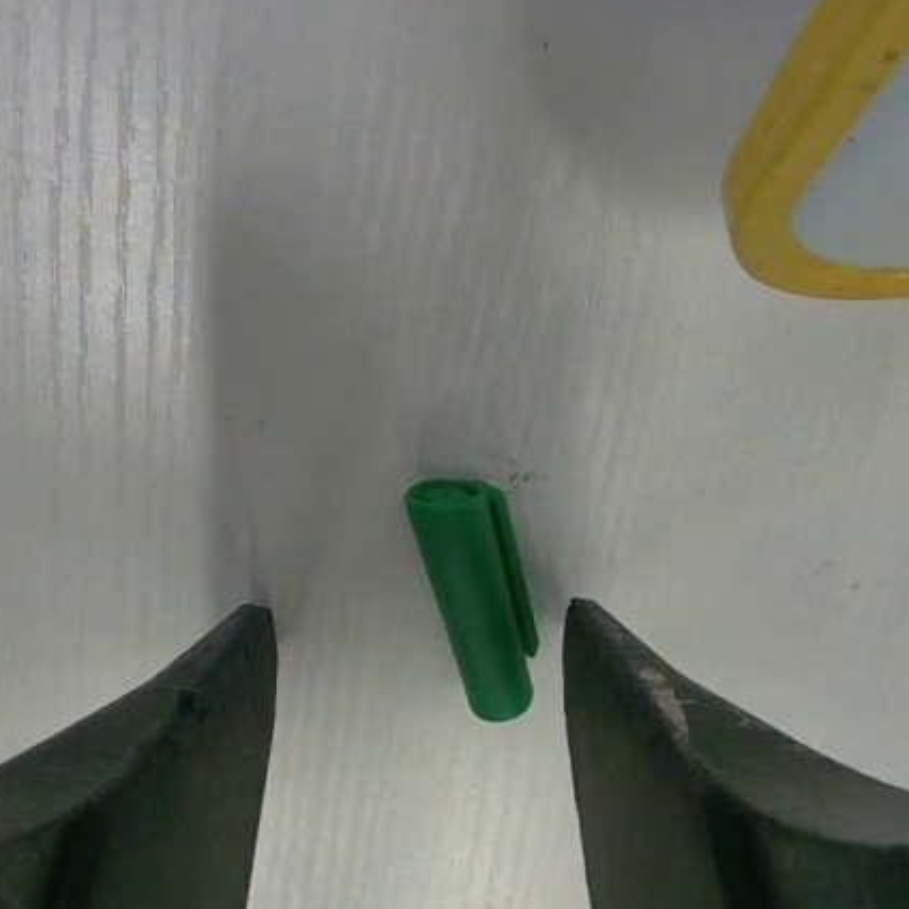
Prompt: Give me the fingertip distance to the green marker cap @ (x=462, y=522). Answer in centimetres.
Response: About 2.3 centimetres.

